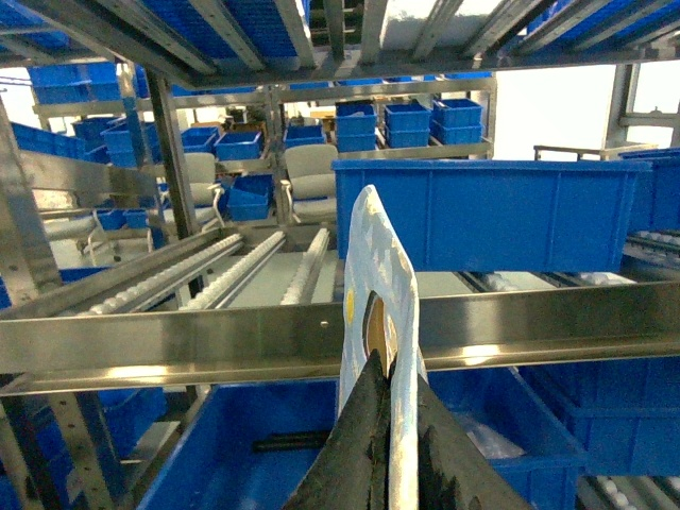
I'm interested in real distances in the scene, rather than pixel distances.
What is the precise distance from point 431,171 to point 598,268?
0.32 metres

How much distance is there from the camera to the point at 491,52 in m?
1.23

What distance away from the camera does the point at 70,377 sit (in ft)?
1.84

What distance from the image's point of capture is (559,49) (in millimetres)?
1246

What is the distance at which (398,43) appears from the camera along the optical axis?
1.14 m

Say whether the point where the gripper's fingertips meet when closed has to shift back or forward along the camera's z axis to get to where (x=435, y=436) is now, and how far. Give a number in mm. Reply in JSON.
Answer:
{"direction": "back", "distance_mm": 30}

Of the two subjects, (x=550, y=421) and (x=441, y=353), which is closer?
(x=441, y=353)

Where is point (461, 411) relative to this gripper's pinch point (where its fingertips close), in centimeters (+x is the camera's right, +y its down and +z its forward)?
(32.2, 40.6, 114.1)

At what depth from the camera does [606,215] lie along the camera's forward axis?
0.65 metres

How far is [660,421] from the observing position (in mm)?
915

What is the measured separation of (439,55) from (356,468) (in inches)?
53.07

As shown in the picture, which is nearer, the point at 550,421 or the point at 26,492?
the point at 26,492

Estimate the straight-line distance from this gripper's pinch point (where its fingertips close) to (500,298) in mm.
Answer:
467

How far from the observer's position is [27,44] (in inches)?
41.24

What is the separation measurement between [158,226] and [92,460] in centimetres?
66.9

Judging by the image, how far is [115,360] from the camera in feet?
1.82

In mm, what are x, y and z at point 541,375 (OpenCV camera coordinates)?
(475, 273, 1046)

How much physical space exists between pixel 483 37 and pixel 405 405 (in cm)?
120.5

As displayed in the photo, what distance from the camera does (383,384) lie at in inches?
3.33

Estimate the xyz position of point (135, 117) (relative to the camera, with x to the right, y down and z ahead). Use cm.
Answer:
(-58.0, -40.3, 116.5)

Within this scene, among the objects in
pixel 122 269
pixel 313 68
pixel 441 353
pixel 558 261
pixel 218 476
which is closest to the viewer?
pixel 441 353

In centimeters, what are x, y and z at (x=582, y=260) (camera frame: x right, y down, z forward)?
(36.9, -0.6, 66.9)

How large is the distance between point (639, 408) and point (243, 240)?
116.1cm

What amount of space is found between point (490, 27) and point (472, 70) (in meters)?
0.22

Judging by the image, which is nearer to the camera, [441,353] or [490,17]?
[441,353]

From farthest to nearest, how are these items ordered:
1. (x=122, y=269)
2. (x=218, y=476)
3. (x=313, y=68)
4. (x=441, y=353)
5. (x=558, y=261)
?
(x=313, y=68)
(x=218, y=476)
(x=122, y=269)
(x=558, y=261)
(x=441, y=353)

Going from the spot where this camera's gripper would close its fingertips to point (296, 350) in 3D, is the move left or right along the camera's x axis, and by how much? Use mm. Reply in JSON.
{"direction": "left", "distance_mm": 73}
